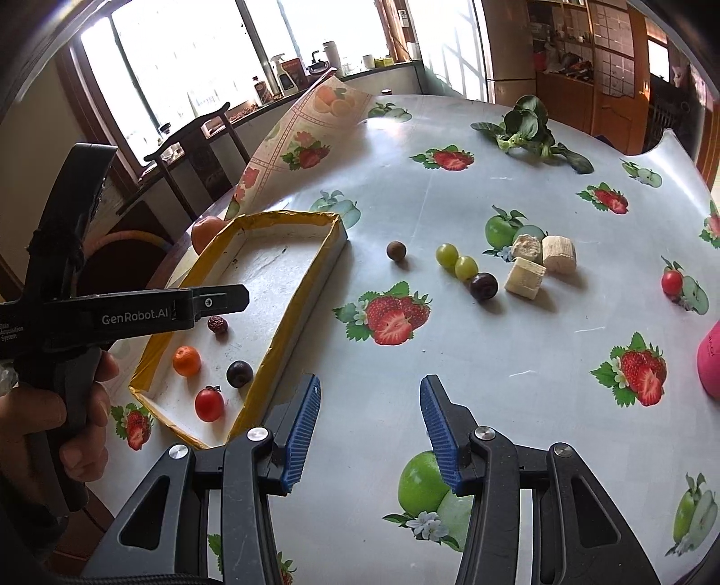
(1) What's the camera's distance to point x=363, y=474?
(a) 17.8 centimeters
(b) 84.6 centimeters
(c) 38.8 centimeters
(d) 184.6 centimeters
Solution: (a) 17.8 centimeters
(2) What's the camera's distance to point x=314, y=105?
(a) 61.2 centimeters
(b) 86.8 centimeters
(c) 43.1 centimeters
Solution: (c) 43.1 centimeters
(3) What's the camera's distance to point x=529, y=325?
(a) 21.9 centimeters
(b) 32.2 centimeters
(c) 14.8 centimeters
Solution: (a) 21.9 centimeters
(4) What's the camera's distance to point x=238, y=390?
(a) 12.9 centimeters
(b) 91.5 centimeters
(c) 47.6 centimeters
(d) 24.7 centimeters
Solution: (d) 24.7 centimeters
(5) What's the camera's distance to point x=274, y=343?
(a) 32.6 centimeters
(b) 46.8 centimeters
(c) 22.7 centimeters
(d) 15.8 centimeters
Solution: (c) 22.7 centimeters
